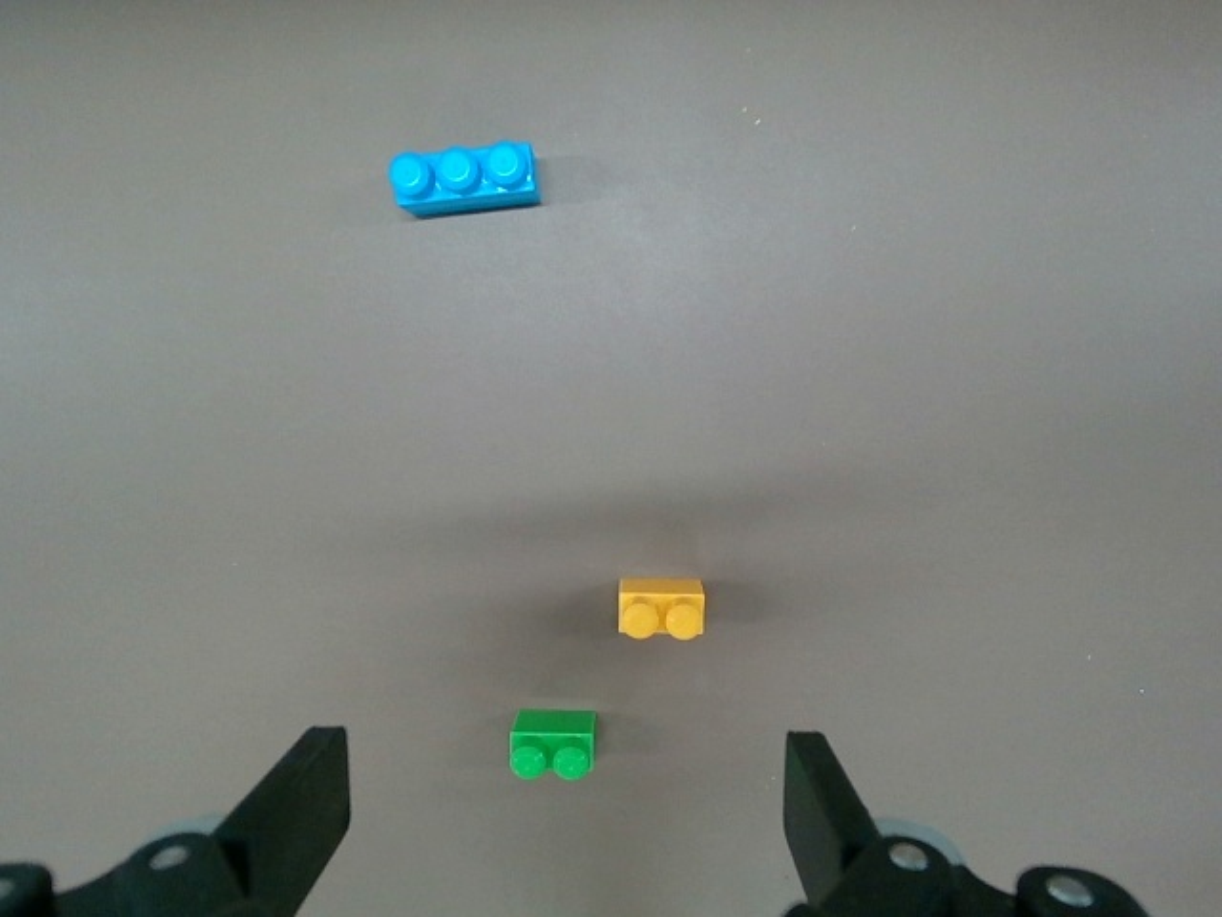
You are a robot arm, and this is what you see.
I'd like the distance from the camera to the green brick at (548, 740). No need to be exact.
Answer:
roughly 0.56 m
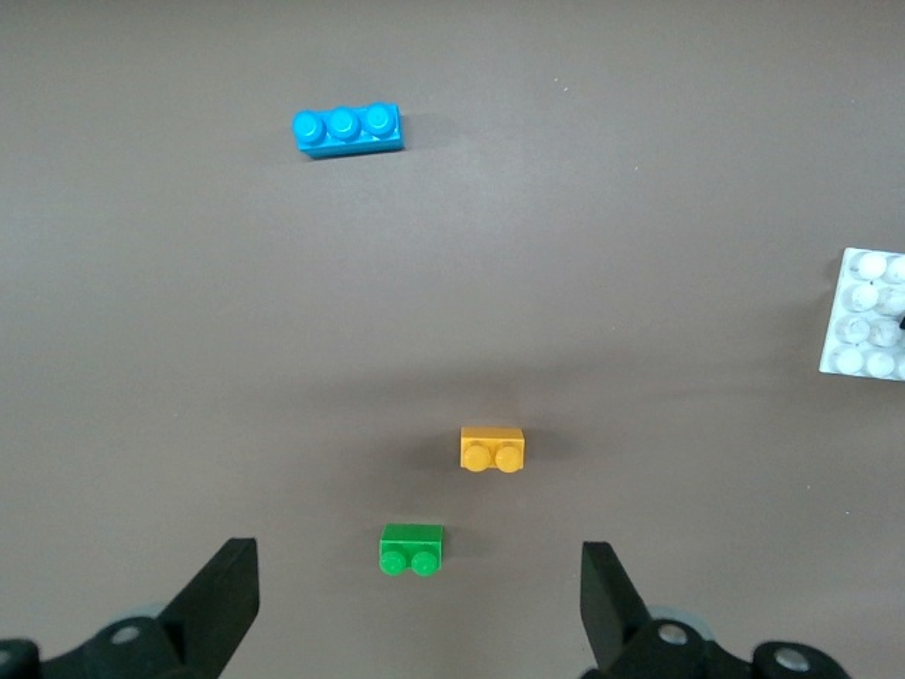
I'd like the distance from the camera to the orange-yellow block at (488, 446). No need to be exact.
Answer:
roughly 0.54 m
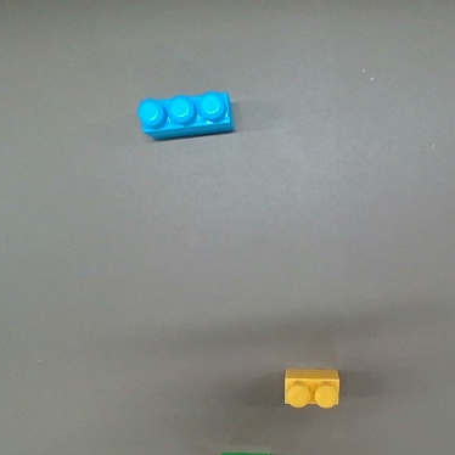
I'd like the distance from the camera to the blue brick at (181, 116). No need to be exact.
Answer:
roughly 0.49 m
